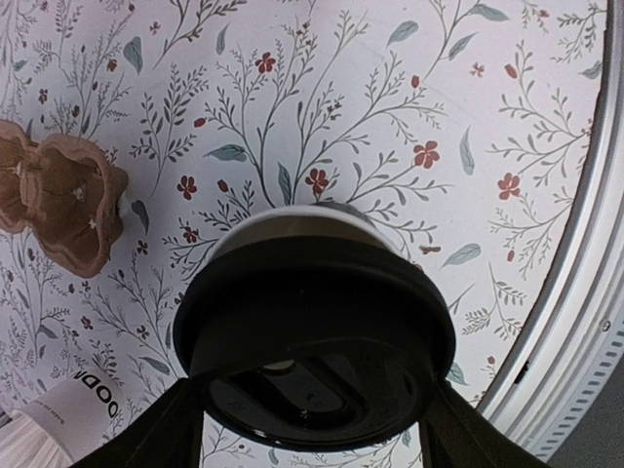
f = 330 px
closest to cam between point (210,269) and point (327,204)?
point (210,269)
camera to the black lid near (312,322) distance pls
Give it in mm.
70
distance point (371,304) and the black lid near (312,322)
Give it in mm.
15
How far from the camera would you say point (202,370) is in mm?
74
So how far away from us is point (556,82) in this picture in mm?
174
